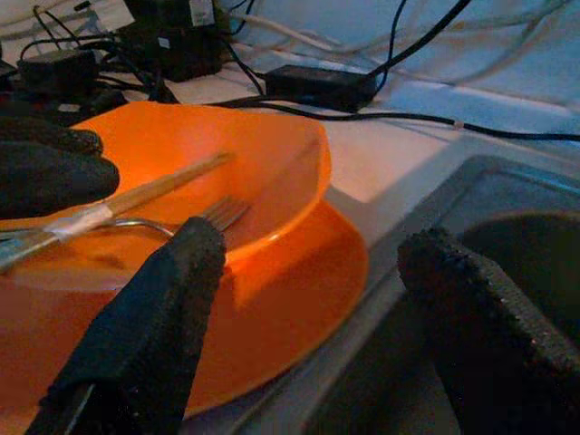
straight-line distance the orange plate at pixel (299, 299) to the point at (443, 351) = 10.8 cm
range the point at (430, 254) to the point at (397, 145) = 29.1 cm
nearer to lens (the point at (443, 351) / the orange plate at pixel (299, 299)) = the point at (443, 351)
distance between the point at (413, 159) and the point at (143, 265) = 30.7 cm
the point at (178, 100) observed depth = 47.2 cm
depth of the point at (413, 159) = 33.8 cm
